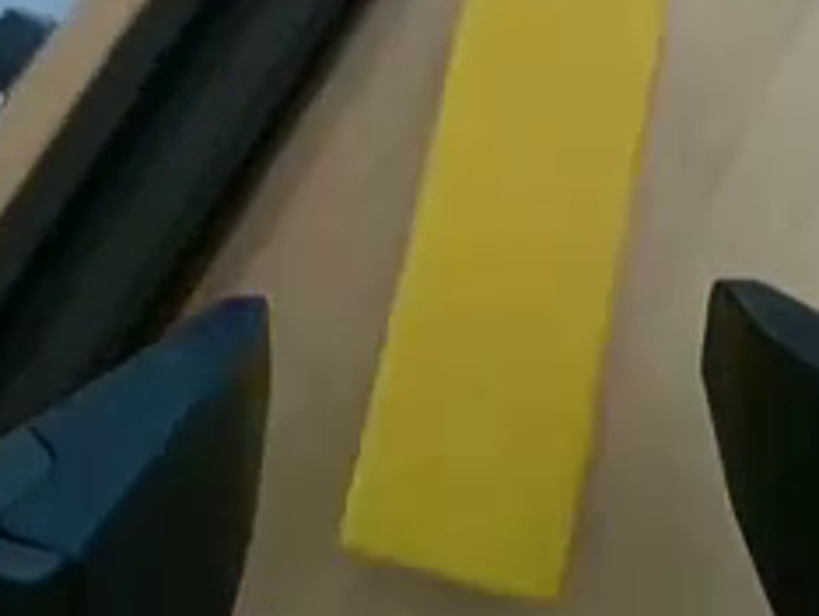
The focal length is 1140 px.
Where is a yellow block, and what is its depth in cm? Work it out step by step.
Position in the image: (484, 397)
Edges: (409, 245), (614, 289)
Size in the image = √((614 - 409)² + (289 - 245)²) = 210 px
Actual size ≈ 2.5 cm
Depth = focal length × actual size / size in the image = 1140 × 2.5 / 210 = 13.6 cm
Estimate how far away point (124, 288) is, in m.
0.142
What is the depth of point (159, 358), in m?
0.085
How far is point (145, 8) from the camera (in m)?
0.150
